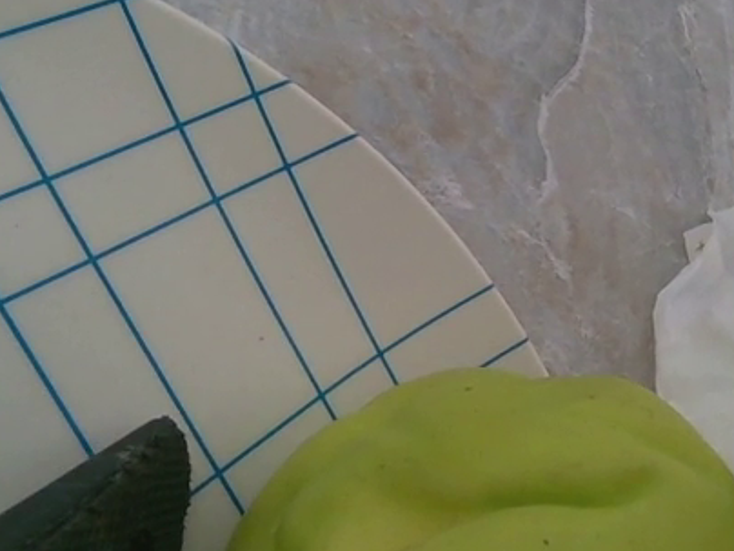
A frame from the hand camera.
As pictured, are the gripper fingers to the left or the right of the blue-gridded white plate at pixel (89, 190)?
right

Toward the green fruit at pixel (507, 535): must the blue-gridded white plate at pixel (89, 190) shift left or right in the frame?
right

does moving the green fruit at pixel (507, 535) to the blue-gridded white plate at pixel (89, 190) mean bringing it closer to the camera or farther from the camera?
farther

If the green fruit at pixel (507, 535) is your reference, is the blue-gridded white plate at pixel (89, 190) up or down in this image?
up

